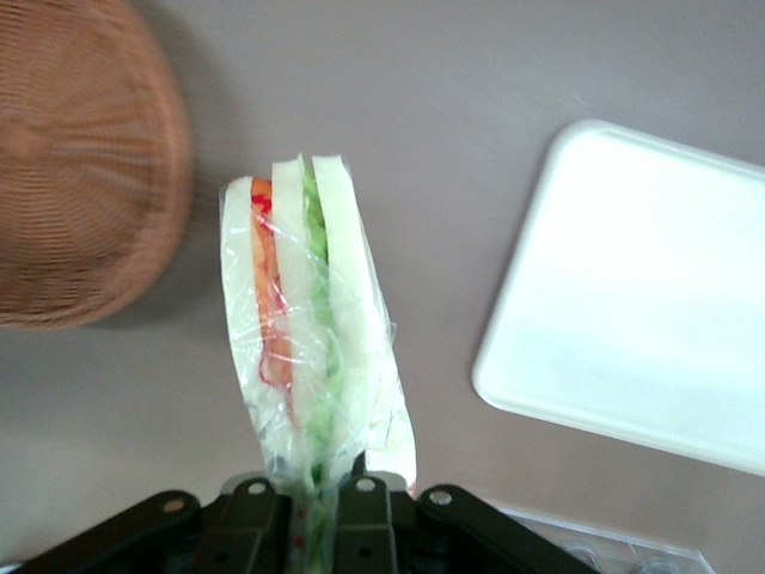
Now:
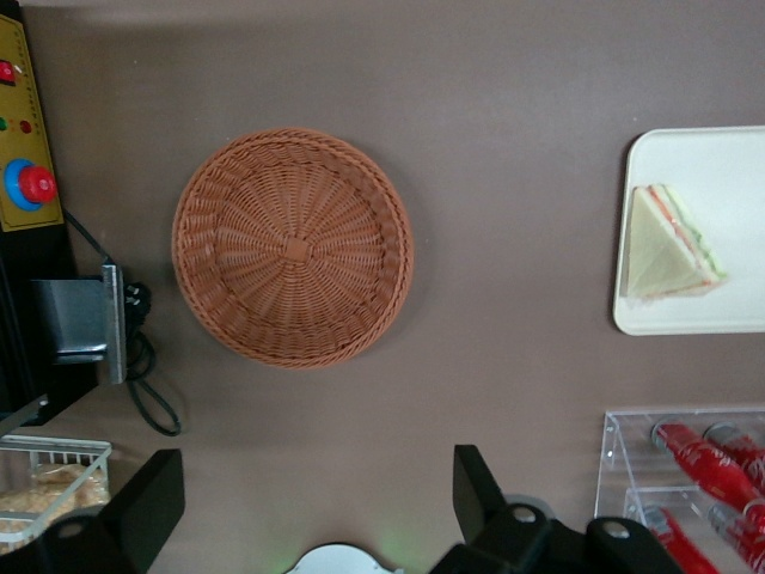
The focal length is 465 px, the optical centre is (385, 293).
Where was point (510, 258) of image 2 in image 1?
hidden
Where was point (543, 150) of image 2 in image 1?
[433, 103]
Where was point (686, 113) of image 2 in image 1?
[651, 111]
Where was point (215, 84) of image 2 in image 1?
out of view
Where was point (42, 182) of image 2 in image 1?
out of view
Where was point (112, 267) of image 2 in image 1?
out of view
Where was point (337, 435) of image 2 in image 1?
[67, 425]
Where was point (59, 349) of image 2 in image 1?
out of view
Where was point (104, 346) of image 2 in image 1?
out of view
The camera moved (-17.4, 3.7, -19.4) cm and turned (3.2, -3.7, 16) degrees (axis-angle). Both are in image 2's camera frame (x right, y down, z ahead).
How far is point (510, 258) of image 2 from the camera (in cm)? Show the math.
In image 1: hidden, so can't triangulate
Depth ≈ 61.0 cm
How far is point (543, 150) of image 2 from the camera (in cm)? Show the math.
In image 1: (433, 103)
Lens distortion: small
Corrected for the turn = (433, 103) rotated by (-3.2, 3.7, -16) degrees = (412, 122)
Parallax in x = 412 - 543 = -131 px
Pixels from centre = 412 - 385 = 27 px
Depth = (focal length * move right - pixels from centre * move ahead) / parallax = (465 * (-17.4) - 27 * (-19.4)) / (-131) = (-8091 - (-523.8)) / (-131) = -7567.2 / (-131) = 57.8 cm
